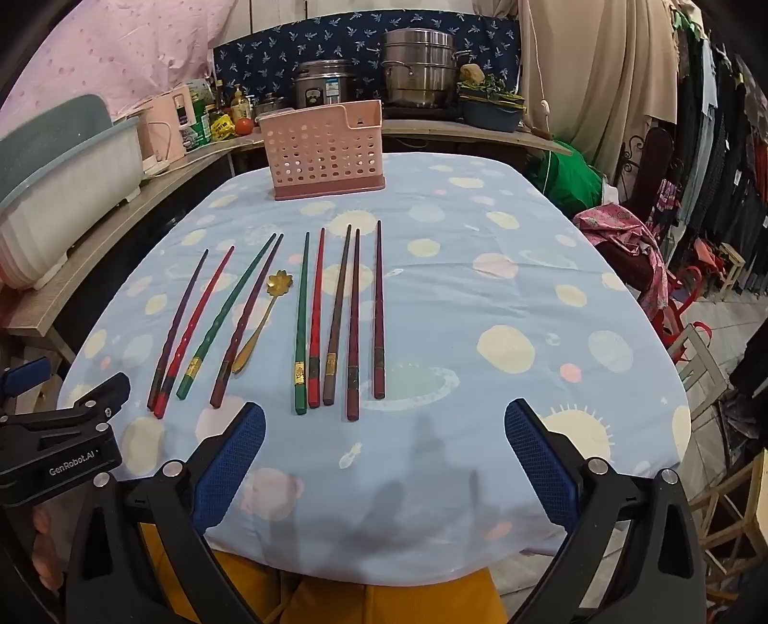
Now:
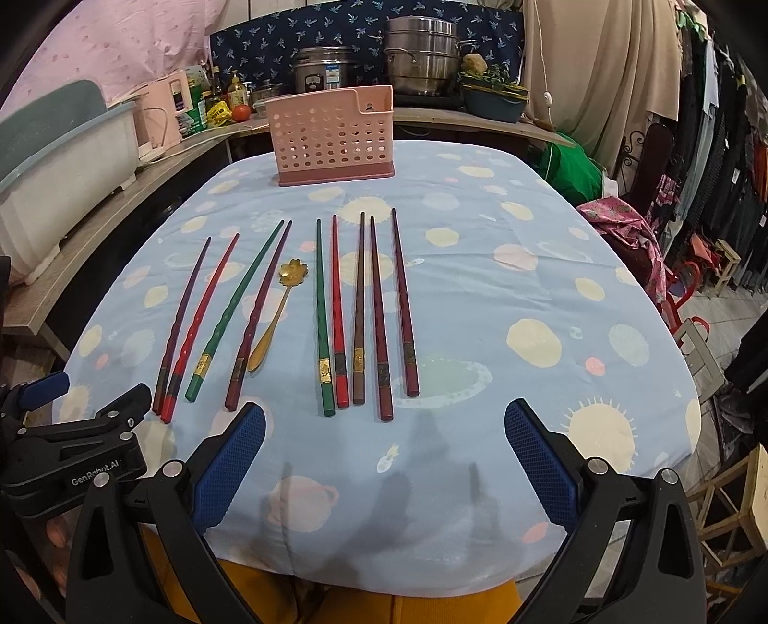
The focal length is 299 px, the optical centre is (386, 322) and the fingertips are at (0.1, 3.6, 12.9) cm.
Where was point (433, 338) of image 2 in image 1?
[404, 345]
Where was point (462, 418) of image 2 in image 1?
[426, 419]
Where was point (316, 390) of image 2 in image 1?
[290, 391]
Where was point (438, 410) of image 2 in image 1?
[402, 412]
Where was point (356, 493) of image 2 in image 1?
[321, 486]
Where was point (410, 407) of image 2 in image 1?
[375, 408]
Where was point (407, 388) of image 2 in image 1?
[375, 391]
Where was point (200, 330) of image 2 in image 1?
[194, 336]
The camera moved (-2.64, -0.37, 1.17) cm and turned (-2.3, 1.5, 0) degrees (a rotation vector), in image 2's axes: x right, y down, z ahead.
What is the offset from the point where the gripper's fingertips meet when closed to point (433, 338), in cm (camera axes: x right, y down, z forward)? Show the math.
Same point in image 1: (404, 345)
Lens distortion: small
With the camera's turn undone = (404, 345) rotated by (2.3, -1.5, 0) degrees = (396, 333)
Parallax in x = 396 − 433 = -37 px
Pixels from centre = 396 − 386 = 10 px
Depth = (focal length × move right − pixels from centre × move ahead) ÷ parallax = (299 × (-2.64) − 10 × 1.17) ÷ (-37) = (-789.36 − 11.7) ÷ (-37) = -801.06 ÷ (-37) = 21.7 cm
Right of the camera = (x − centre x) × depth ÷ focal length = (433 − 386) × 21.7 ÷ 299 = 3.4 cm
Down from the camera = (y − centre y) × depth ÷ focal length = (338 − 322) × 21.7 ÷ 299 = 1.2 cm
From the fingertips = (right, down, depth) − fingertips = (3.4, 1.2, 21.7) − (0.1, 3.6, 12.9) = (3.3, -2.4, 8.8) cm
Between the fingers? no
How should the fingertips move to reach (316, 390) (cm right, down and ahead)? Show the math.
Same point in image 1: (290, 391)
Lens distortion: small
With the camera's turn undone = (290, 391) rotated by (2.3, -1.5, 0) degrees = (282, 379)
Parallax in x = 282 − 316 = -34 px
Pixels from centre = 282 − 386 = -104 px
Depth = (focal length × move right − pixels from centre × move ahead) ÷ parallax = (299 × (-2.64) − (-104) × 1.17) ÷ (-34) = (-789.36 − (-121.68)) ÷ (-34) = -667.68 ÷ (-34) = 19.6 cm
Right of the camera ≈ -4.7 cm
Down from the camera ≈ 4.7 cm
From the fingertips = (right, down, depth) − fingertips = (-4.7, 4.7, 19.6) − (0.1, 3.6, 12.9) = (-4.8, 1.1, 6.7) cm
Between the fingers? no
